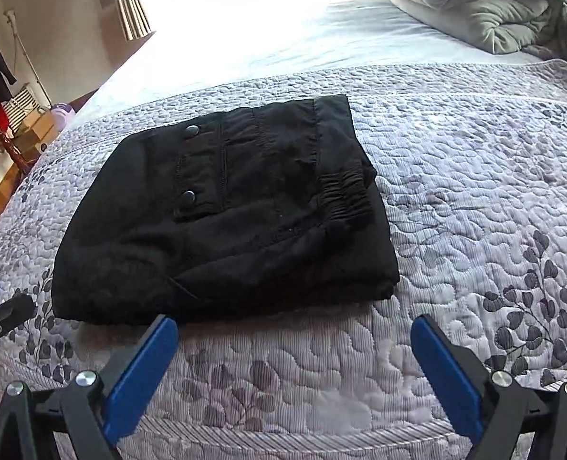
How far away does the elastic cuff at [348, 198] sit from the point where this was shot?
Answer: 21.3 centimetres
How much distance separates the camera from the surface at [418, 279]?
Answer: 24.2 centimetres
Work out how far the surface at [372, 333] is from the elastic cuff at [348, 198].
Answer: 11.5 centimetres
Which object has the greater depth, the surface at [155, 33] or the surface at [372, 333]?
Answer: the surface at [155, 33]
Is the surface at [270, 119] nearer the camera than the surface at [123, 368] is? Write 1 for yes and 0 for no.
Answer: 0
